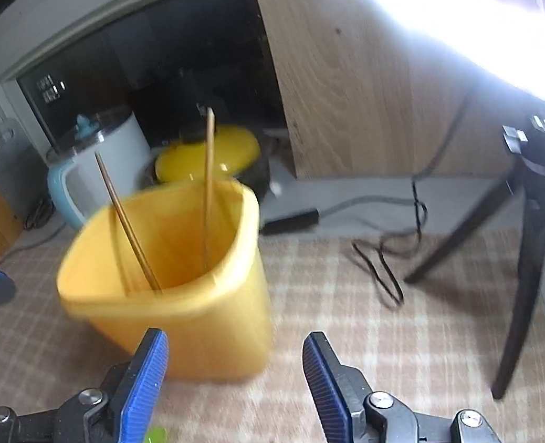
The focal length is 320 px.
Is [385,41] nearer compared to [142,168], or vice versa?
[385,41]

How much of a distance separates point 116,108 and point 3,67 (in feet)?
1.049

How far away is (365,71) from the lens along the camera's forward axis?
0.370 m

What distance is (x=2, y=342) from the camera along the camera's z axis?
33.4 cm

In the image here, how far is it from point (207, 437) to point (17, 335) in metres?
0.340

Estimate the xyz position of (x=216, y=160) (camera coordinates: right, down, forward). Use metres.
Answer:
(-0.067, -0.075, 0.386)

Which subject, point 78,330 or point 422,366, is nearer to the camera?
point 422,366

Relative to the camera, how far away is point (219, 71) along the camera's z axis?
51.3 cm

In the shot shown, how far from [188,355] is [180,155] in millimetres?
265

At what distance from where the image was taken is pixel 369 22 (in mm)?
331

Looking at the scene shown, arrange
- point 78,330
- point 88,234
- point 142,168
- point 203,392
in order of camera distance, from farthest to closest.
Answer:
point 142,168 → point 78,330 → point 203,392 → point 88,234

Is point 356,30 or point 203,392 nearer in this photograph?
point 203,392

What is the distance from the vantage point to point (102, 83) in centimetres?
54.8

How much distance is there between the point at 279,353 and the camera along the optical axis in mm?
275

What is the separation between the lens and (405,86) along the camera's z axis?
14.50 inches

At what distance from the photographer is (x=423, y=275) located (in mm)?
286

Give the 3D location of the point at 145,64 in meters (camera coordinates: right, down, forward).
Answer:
(-0.223, -0.297, 0.516)

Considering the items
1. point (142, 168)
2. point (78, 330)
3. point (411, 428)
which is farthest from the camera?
point (142, 168)

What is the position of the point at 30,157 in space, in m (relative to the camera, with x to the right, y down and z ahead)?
(-0.574, -0.171, 0.612)

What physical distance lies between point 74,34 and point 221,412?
2.062ft

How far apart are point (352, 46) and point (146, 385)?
0.408 metres

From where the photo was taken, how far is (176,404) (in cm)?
24.9

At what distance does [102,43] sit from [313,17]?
403 mm
